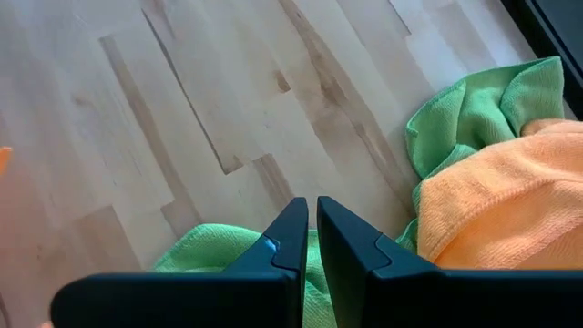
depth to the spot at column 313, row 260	0.218 m
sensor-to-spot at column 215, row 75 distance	0.264 m
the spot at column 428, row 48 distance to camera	0.306 m
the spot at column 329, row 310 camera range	0.193 m
